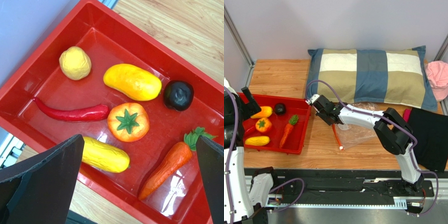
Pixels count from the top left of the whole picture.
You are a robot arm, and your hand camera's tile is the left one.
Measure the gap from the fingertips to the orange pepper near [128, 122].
8.8 inches
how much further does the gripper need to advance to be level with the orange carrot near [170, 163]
4.0 inches
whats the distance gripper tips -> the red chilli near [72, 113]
11.1 inches
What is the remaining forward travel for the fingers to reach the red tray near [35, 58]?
8.8 inches
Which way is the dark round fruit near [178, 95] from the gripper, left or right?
right
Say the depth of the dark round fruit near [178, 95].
15.9 inches
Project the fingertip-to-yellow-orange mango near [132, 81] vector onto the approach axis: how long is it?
8.7 inches
